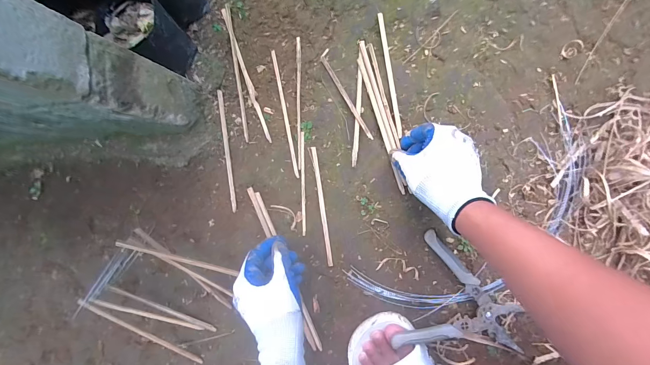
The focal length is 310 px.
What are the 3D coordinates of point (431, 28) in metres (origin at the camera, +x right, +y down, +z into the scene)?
(0.154, -0.223, 0.449)

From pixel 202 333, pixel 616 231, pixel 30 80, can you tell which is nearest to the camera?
pixel 30 80

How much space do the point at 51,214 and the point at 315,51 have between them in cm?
56.4

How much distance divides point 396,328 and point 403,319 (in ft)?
0.057

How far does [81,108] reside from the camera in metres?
0.340

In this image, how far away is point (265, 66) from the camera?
1.644ft

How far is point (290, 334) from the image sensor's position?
1.152ft

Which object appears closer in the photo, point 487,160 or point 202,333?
point 487,160

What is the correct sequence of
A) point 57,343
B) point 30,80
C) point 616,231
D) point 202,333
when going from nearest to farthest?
point 30,80 < point 616,231 < point 202,333 < point 57,343

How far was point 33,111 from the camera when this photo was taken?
339 millimetres

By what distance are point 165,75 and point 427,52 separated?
1.209 ft

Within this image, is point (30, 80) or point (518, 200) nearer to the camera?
point (30, 80)

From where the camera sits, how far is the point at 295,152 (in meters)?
0.493

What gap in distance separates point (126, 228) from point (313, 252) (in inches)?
13.21

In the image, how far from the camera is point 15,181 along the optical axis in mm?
561

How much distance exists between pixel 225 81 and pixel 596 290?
51.0 cm

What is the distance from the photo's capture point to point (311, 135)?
0.492 meters

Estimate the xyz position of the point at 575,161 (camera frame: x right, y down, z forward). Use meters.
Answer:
(0.337, -0.028, 0.418)

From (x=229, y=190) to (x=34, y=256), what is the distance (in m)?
0.399

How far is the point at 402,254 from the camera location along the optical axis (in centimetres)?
46.7

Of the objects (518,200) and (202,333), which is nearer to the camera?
(518,200)

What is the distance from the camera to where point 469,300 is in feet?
1.469

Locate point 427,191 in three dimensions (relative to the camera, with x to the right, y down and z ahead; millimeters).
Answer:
(117, 11, 353)
